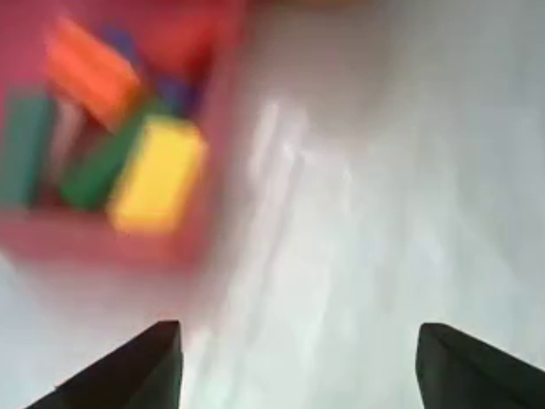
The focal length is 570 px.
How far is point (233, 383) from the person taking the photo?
25.1 cm

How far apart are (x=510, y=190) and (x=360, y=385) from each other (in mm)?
127

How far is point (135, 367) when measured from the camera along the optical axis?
0.082 meters

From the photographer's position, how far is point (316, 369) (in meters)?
0.254

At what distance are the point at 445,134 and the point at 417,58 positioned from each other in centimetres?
5.2

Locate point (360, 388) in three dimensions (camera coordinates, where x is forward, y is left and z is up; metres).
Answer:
(0.250, -0.039, -0.082)

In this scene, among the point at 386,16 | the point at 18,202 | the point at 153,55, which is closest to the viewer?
the point at 18,202

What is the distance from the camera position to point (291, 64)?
0.335 meters

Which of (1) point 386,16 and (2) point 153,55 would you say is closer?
(2) point 153,55

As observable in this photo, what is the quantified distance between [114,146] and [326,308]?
0.132 metres

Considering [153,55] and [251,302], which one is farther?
[153,55]

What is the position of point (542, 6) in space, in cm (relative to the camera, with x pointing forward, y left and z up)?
(35.2, -15.7, 11.5)

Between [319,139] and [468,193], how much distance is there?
81 mm

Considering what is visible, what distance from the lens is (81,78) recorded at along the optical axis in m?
0.299

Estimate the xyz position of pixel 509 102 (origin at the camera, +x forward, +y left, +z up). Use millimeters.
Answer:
(321, -127, 54)

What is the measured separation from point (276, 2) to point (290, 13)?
1.2 centimetres

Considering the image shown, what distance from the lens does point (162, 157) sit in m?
0.265

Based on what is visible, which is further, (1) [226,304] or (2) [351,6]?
(2) [351,6]

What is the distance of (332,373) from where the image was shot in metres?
0.253

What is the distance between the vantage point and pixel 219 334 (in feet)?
0.859

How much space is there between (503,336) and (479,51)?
164mm

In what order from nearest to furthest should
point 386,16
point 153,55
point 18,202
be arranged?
1. point 18,202
2. point 153,55
3. point 386,16

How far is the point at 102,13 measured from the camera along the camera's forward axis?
350 mm
